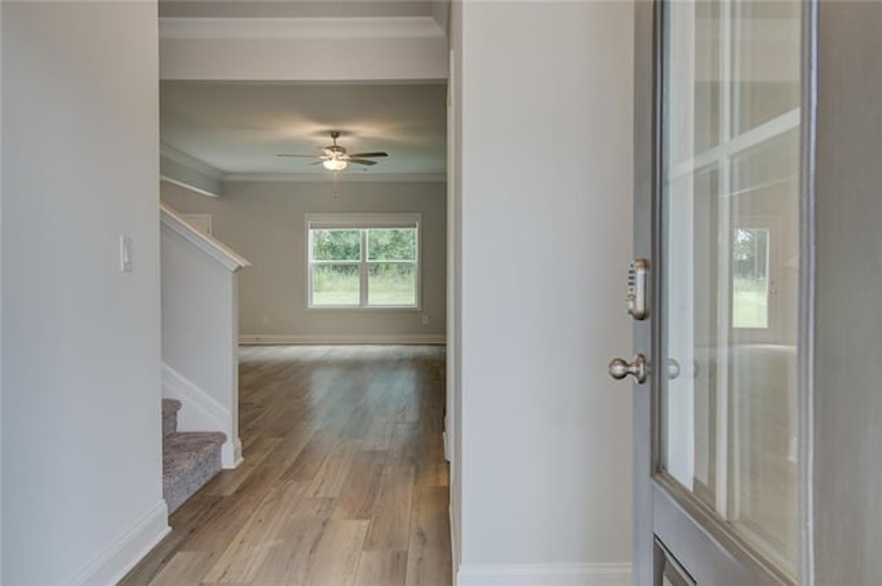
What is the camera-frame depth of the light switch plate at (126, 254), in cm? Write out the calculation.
Edge pixels: (125, 236), (126, 272)
Real size across the line of sight ~ 13.0 cm
Apparent size = sqrt((126 - 125)**2 + (272 - 236)**2) = 36 px
Focal length ~ 550 px
Depth = focal length * real size / apparent size = 550 * 13.0 / 36 = 198.6 cm
